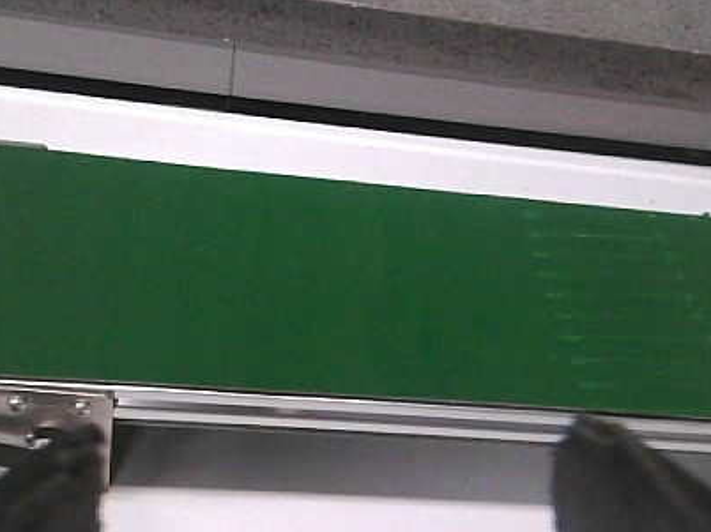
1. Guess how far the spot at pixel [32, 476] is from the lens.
About 3.8in
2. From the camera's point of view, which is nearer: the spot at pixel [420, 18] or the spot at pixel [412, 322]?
The spot at pixel [412, 322]
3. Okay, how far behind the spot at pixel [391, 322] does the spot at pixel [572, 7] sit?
About 8.7in
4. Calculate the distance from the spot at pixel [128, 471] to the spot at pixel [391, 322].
About 5.5in
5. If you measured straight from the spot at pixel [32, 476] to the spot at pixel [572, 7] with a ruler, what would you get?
About 23.3in
